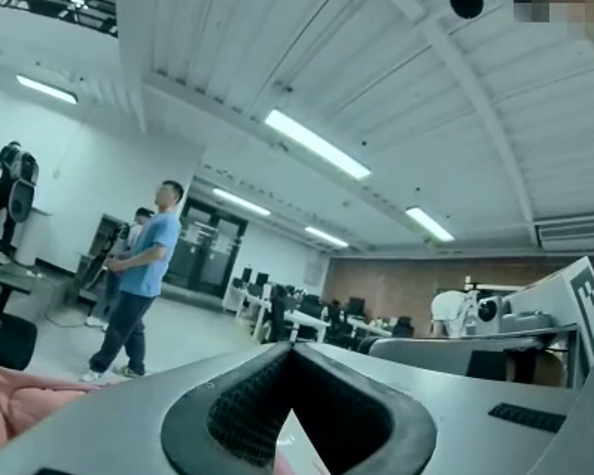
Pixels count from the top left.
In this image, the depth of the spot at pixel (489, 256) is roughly 323.6 centimetres.
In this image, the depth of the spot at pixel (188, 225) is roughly 389.6 centimetres.
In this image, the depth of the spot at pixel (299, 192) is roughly 372.8 centimetres.
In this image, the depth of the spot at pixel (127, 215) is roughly 255.9 centimetres.
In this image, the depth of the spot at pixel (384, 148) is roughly 233.2 centimetres.
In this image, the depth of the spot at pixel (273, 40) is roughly 145.9 centimetres.
